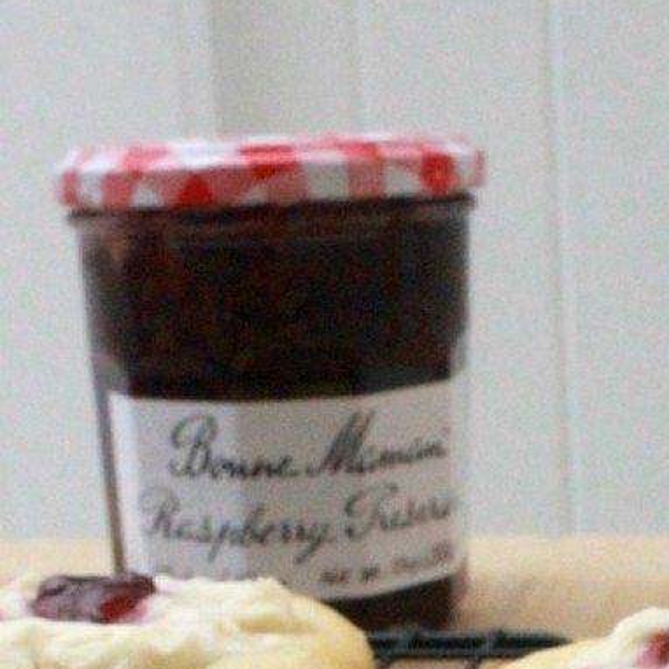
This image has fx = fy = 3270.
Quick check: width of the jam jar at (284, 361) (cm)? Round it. 9
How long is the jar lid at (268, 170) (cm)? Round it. 8
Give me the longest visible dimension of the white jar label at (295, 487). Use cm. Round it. 7
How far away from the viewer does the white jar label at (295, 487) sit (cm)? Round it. 62
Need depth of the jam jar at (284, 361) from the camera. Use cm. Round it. 61
